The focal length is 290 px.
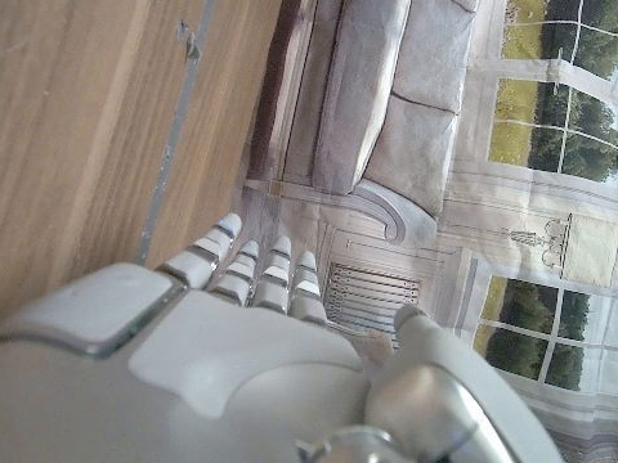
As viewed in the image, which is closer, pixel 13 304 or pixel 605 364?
pixel 13 304

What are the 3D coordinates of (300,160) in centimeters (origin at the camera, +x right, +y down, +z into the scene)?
(-1.5, -11.3, 49.9)

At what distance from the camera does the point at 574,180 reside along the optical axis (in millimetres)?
511

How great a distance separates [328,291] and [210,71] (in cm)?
35.6

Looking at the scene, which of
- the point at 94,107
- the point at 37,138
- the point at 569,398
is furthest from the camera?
the point at 569,398

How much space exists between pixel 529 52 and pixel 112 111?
0.684 meters

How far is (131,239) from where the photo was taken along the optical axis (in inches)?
8.00

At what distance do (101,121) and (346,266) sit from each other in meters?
0.406

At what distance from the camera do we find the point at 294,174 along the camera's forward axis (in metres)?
0.500

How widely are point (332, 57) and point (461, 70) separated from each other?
0.249 metres

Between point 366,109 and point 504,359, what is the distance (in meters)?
0.490

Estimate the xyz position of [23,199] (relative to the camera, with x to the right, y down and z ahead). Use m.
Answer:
(-0.116, -0.012, 0.116)

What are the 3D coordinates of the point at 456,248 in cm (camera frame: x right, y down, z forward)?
(26.7, 3.0, 52.1)

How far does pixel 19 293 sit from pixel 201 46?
0.695 feet

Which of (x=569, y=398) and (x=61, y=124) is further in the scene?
(x=569, y=398)

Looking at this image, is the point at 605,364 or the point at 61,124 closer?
the point at 61,124

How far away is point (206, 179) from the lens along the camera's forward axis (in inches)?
13.31

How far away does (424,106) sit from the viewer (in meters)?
0.540

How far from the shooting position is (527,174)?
1.692ft

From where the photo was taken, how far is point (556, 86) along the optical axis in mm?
521

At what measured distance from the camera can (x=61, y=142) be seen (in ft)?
0.420

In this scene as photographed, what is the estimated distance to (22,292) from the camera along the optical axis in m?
0.124

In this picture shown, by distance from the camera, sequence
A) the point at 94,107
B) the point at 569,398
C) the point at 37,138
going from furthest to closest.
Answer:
the point at 569,398 → the point at 94,107 → the point at 37,138
